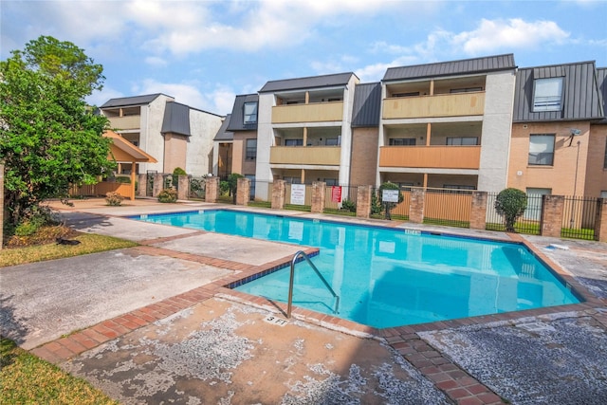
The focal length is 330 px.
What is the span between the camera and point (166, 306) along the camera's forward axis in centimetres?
483

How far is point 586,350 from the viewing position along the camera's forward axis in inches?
163

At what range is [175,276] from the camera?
6.36 metres

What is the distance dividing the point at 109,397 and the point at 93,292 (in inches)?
119

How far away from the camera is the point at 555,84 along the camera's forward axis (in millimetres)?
18516

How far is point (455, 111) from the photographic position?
19359 mm

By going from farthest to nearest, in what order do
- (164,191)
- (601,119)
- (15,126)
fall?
(164,191), (601,119), (15,126)

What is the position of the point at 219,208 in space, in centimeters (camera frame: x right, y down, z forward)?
(-524, 36, 2084)

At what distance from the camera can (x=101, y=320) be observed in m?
4.32

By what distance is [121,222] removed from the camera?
13117 mm

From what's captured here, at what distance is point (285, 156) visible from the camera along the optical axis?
25031 millimetres

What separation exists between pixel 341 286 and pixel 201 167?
97.5 feet

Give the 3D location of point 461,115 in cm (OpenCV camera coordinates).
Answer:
(908, -502, 1920)

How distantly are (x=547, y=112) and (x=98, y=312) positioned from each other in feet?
73.5

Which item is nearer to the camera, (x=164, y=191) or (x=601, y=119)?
(x=601, y=119)

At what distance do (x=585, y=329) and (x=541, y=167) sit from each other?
17.1 meters

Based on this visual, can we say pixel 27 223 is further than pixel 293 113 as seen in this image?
No

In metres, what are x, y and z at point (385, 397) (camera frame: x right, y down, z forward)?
(0.73, 1.75, 2.98)

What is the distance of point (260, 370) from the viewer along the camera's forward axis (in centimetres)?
335

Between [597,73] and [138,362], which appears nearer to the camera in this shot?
[138,362]

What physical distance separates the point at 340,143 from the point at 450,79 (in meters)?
7.75

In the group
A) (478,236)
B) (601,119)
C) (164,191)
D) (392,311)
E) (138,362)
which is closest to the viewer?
(138,362)

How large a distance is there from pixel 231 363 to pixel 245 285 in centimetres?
307
